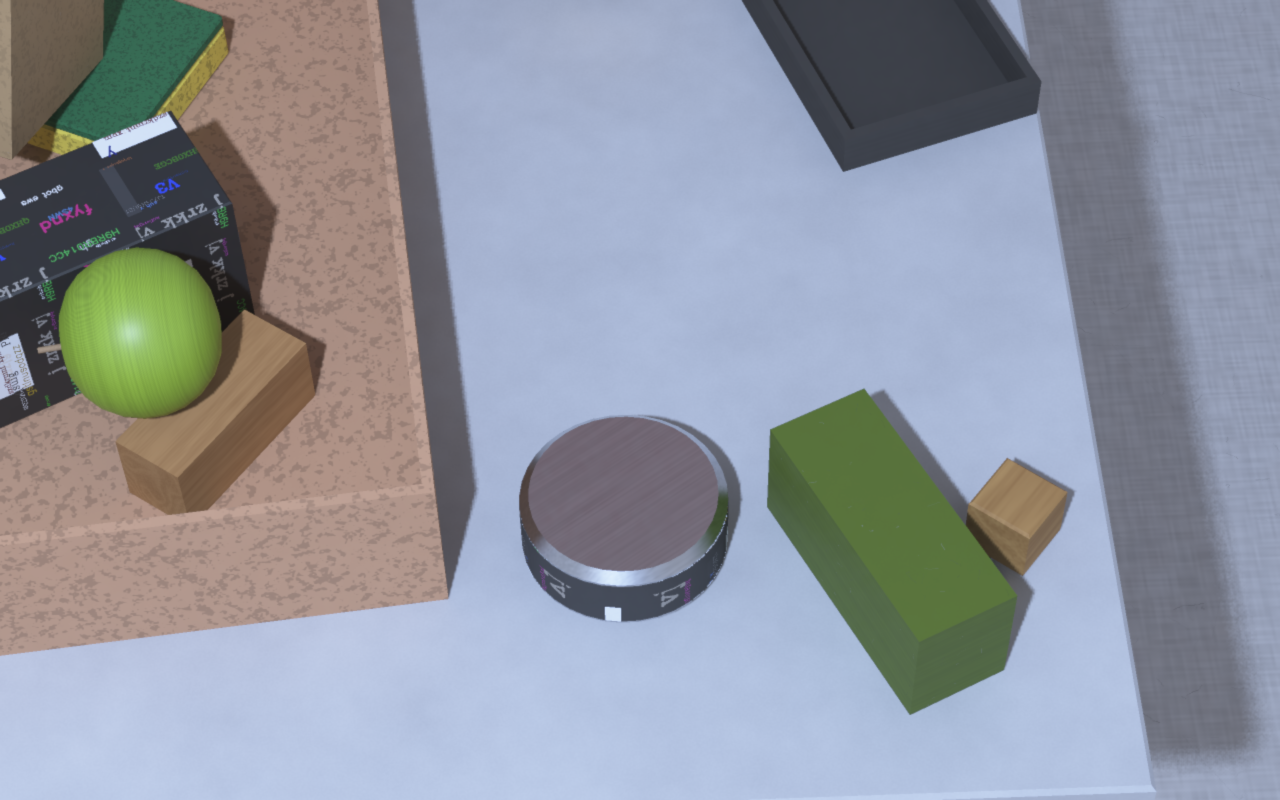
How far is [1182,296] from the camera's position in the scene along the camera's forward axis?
2.101 metres

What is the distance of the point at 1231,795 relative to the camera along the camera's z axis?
1.829 m

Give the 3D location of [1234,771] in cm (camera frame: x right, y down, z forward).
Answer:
(41.1, 25.7, 184.0)

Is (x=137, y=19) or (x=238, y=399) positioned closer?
(x=238, y=399)

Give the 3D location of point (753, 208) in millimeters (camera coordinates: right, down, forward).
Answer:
(52, -87, 1215)

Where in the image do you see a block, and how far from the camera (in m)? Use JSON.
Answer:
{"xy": [889, 551], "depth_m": 1.034}

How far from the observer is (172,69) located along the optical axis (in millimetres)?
1235

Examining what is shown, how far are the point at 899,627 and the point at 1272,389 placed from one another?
3.595ft

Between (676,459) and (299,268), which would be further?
(299,268)

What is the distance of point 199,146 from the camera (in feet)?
4.067

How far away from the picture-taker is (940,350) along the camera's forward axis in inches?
45.79

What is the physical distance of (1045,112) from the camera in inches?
87.58

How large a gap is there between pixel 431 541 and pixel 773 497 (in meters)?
0.146

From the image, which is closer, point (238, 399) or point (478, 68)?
point (238, 399)

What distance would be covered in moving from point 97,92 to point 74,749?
334mm

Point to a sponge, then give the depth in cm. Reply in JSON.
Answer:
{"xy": [138, 71], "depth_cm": 123.5}

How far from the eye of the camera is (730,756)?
3.414 feet

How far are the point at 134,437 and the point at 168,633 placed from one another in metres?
0.082

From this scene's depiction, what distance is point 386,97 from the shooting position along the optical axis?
1.157 meters
